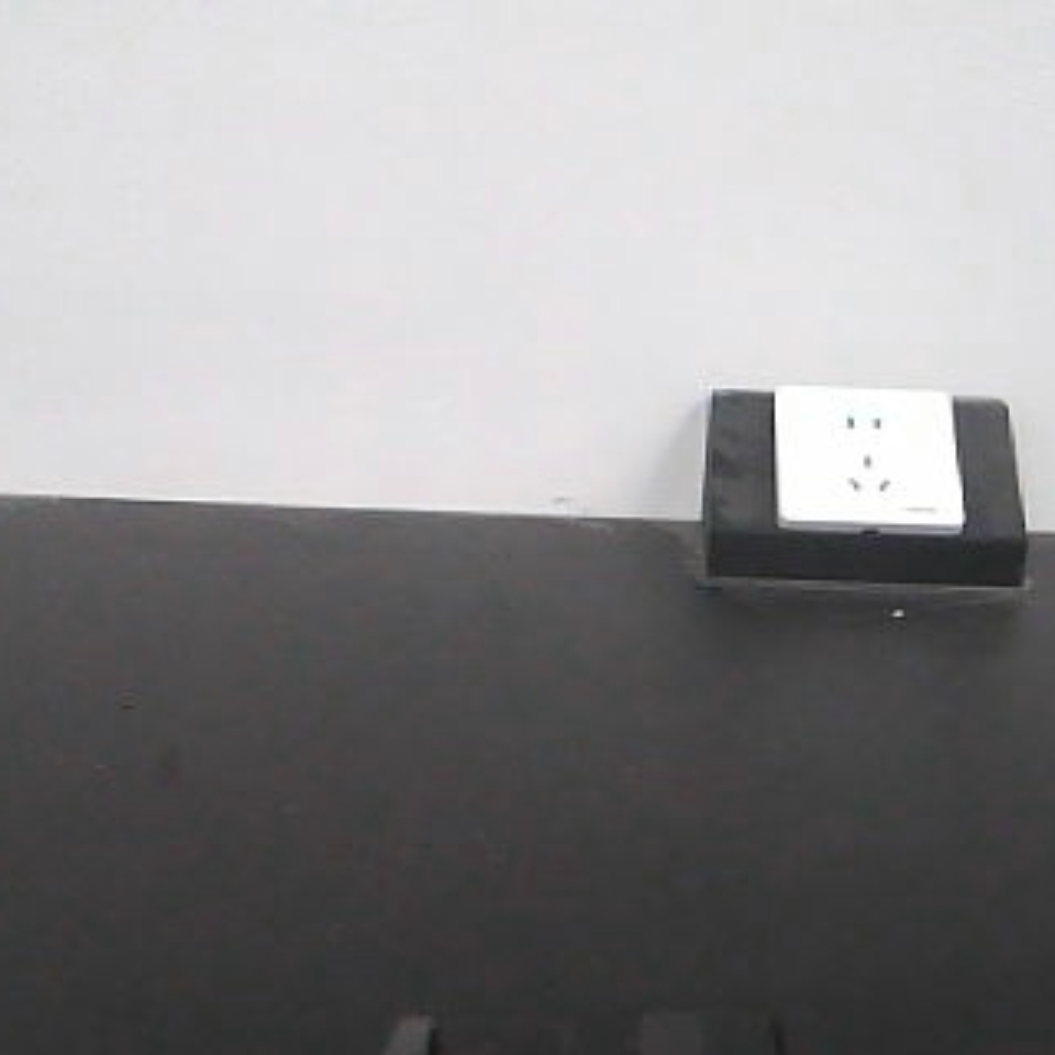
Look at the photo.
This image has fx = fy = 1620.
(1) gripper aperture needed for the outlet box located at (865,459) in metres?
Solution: 0.085 metres
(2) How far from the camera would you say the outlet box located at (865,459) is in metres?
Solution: 0.763 metres
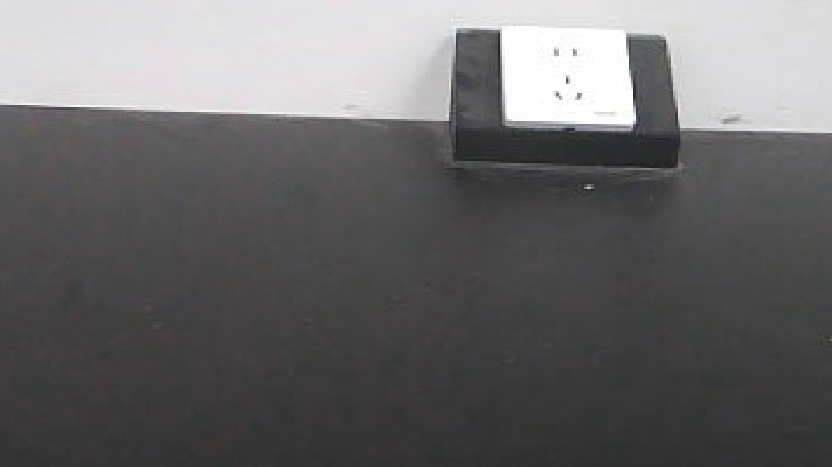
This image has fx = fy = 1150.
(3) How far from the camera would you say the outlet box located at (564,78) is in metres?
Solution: 0.764 metres
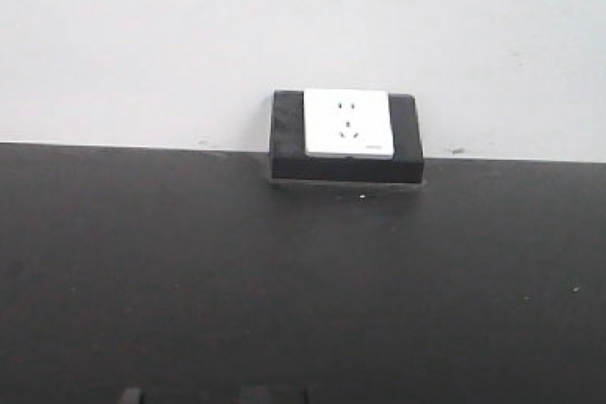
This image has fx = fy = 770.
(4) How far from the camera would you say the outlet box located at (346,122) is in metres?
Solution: 0.765 metres
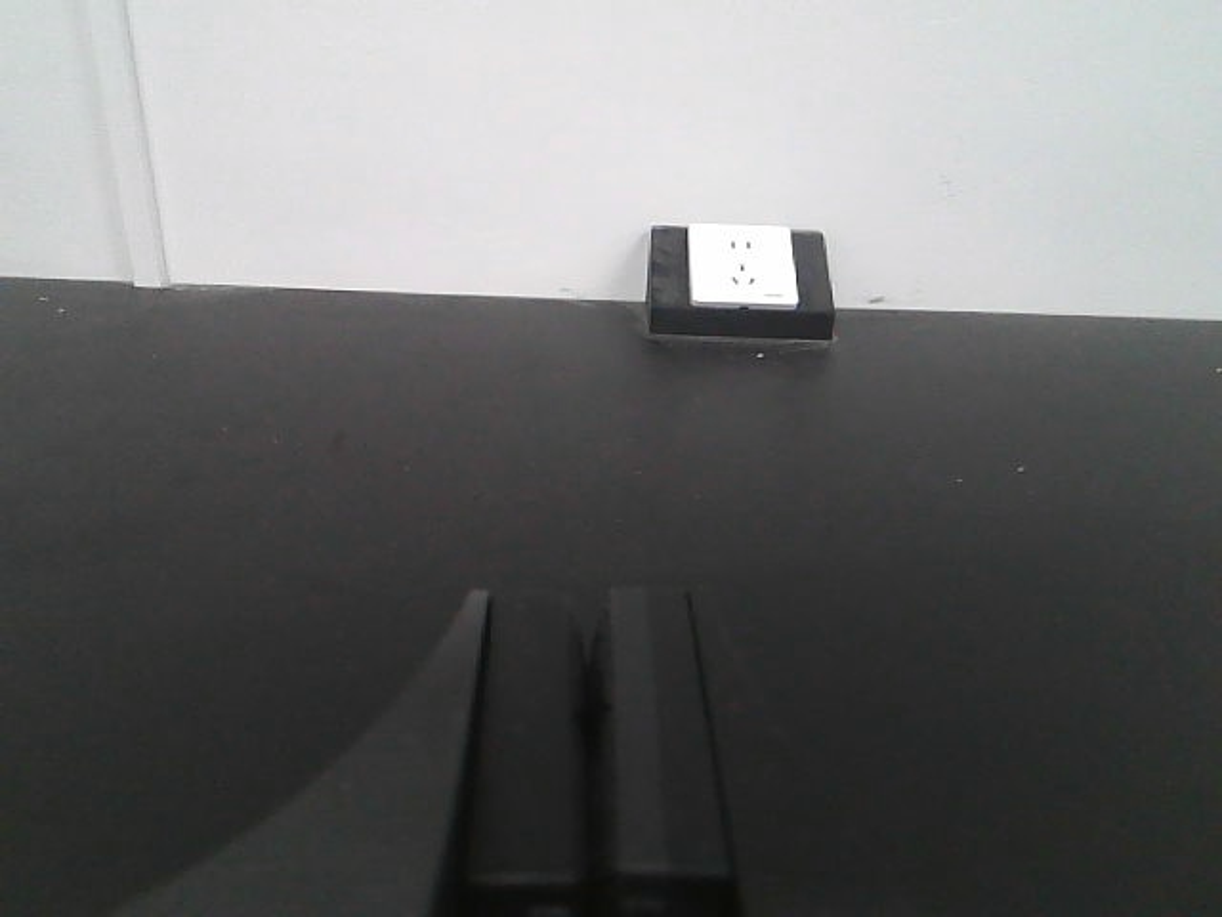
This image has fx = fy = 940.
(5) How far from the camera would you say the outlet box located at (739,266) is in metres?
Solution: 0.764 metres
